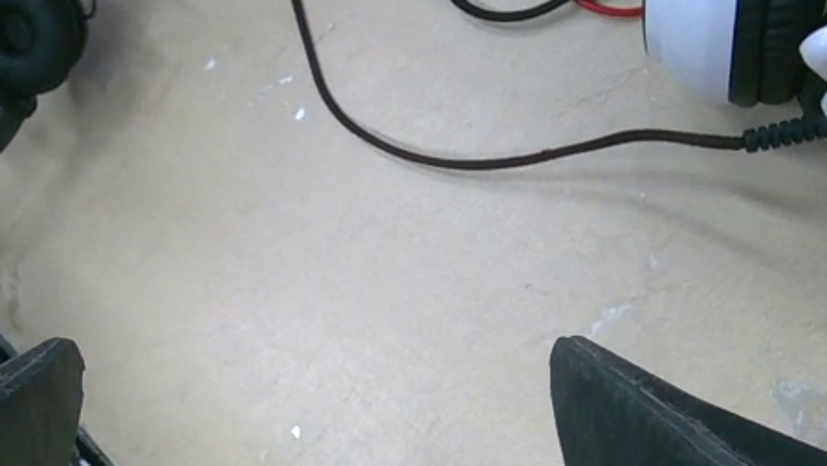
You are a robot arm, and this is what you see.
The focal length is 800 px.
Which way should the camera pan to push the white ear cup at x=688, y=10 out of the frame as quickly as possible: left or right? Left.
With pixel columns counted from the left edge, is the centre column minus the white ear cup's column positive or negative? Negative.
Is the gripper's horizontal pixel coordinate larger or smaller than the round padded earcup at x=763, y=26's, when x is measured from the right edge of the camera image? Larger.
